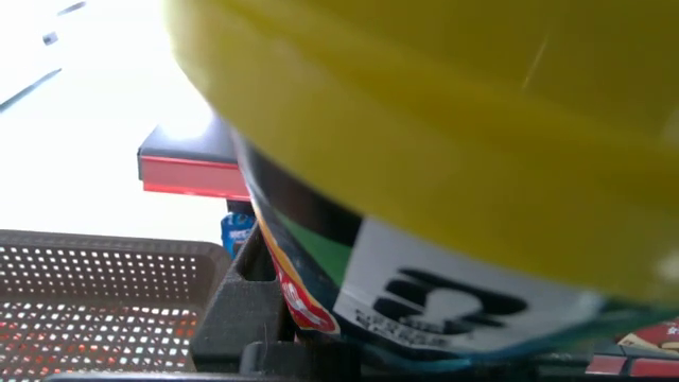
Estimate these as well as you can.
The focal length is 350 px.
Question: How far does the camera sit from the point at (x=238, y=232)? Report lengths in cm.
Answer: It's about 64.8 centimeters away.

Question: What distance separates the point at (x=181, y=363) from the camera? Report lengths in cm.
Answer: The camera is 33.5 centimeters from the point at (x=181, y=363).

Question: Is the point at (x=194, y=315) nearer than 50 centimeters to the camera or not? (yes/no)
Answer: yes

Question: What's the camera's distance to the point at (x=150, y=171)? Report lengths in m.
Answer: I'd estimate 0.369 meters.

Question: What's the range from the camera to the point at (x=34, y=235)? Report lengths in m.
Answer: Looks like 0.337 meters.

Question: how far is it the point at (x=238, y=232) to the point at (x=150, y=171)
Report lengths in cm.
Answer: I get 29.5 centimeters.

